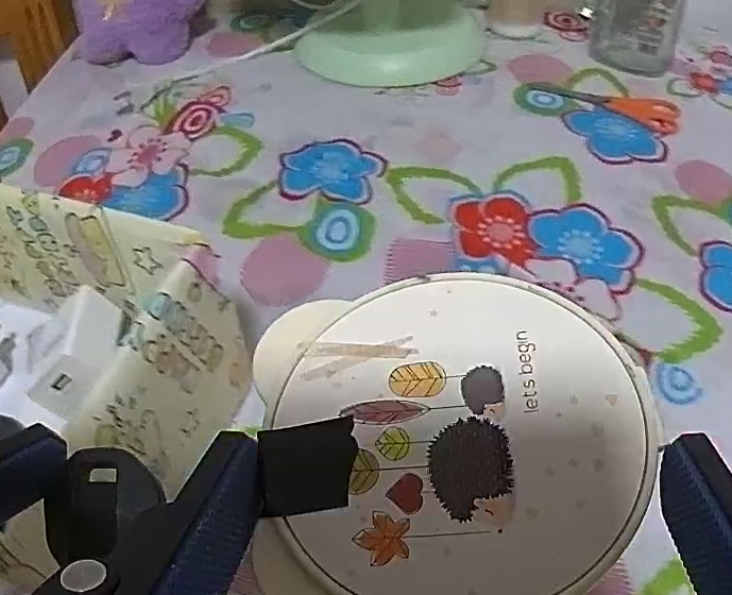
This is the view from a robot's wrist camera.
Prompt: From where this photo was taken, how far away is the point at [426, 366], in inches?
Response: 4.9

Prompt: Of the point at [249, 284] and the point at [135, 87], which is a longer way from the camera?
Response: point at [135, 87]

Prompt: what's the real distance the point at [464, 415] to the point at [55, 353]
In inches, please.
Response: 8.3

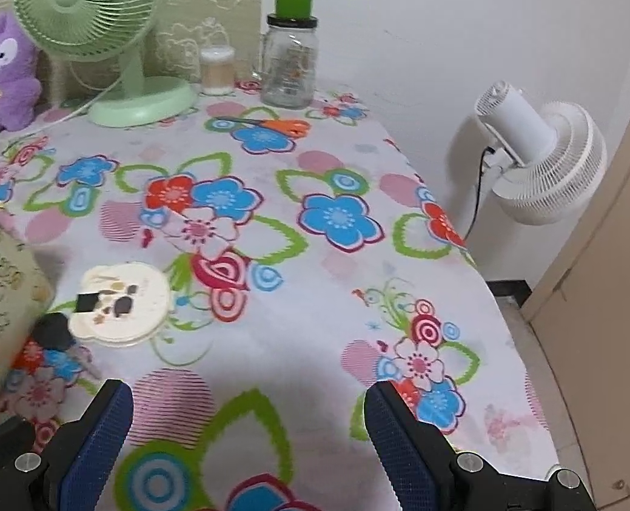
Prompt: From where this photo was taken, how far away is the point at [406, 433], in inches?
Response: 3.4

Prompt: Of the point at [195, 148] and the point at [319, 239], which is a longer way from the camera?
Response: point at [195, 148]

Prompt: what's the real distance the point at [195, 148] to the point at [502, 268]
In inches, please.
Response: 43.4

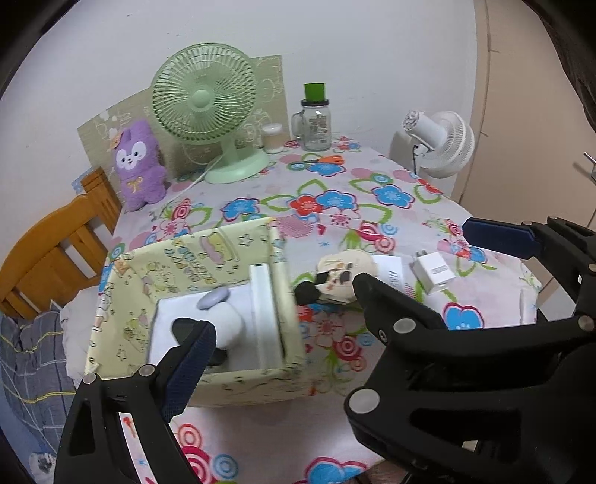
Prompt: From where this photo was taken, how far away is the point at [392, 114], in inches?
Response: 27.5

Prompt: Of the point at [180, 206] and the point at [254, 388], which is a longer way from the camera?
Response: point at [180, 206]

Prompt: what's the real distance the point at [293, 267] to the point at [258, 102]
In inches, please.
Response: 20.1

